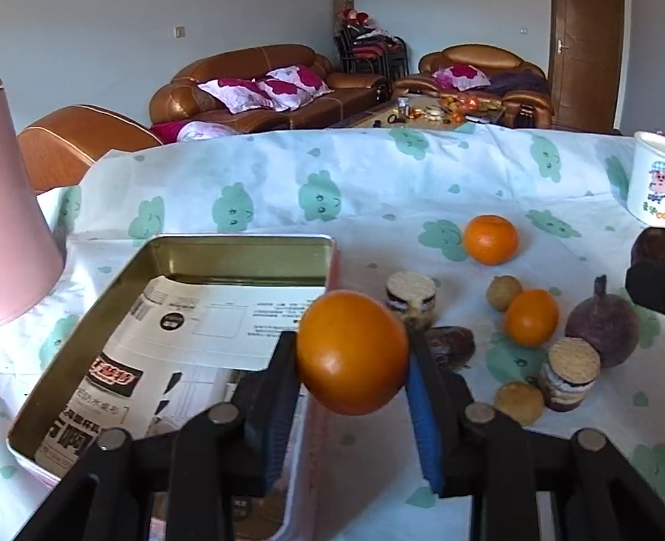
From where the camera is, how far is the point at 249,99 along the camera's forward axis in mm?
2183

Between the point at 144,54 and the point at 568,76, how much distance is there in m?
4.097

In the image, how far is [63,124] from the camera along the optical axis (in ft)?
3.273

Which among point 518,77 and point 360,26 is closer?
point 518,77

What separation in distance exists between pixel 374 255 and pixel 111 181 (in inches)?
11.99

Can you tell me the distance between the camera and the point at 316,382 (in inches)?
3.96

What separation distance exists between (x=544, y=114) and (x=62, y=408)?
352.6 centimetres

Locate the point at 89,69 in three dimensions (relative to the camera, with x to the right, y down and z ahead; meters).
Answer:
(-1.555, -1.219, 1.761)

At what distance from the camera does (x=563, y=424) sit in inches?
6.62

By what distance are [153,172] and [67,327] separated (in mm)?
205

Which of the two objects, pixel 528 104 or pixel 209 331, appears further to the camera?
pixel 528 104

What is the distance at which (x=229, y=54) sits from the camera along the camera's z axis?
2.549m

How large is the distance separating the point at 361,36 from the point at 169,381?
13.742 ft

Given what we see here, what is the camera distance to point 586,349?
0.175 metres

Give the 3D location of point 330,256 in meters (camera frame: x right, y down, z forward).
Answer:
(-0.001, -0.010, 0.257)

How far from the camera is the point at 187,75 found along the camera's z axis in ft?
7.628

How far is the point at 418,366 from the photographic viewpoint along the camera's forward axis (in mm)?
97

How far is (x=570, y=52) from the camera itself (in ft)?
9.783

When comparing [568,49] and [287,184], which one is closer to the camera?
[287,184]

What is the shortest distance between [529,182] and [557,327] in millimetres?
232

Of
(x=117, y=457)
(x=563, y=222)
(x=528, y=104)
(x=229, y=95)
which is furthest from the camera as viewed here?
(x=528, y=104)

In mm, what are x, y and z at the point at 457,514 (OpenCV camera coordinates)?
(55, 112, 139)

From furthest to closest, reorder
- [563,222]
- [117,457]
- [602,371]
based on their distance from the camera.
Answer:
[563,222] > [602,371] > [117,457]
